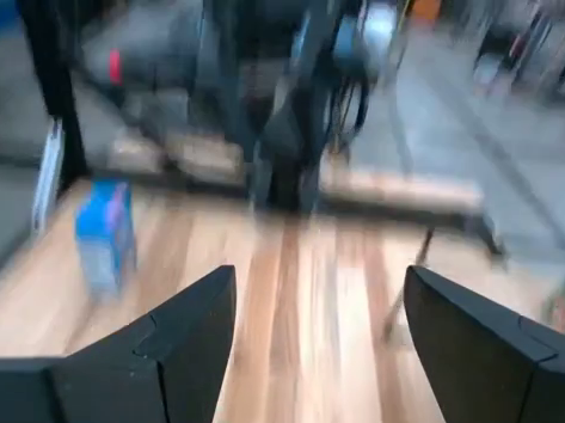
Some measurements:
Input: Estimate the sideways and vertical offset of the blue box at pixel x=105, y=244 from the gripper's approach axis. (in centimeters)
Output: left by 22.3 centimeters, then down by 13.3 centimeters
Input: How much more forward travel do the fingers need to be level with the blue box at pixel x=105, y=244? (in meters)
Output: 0.317 meters
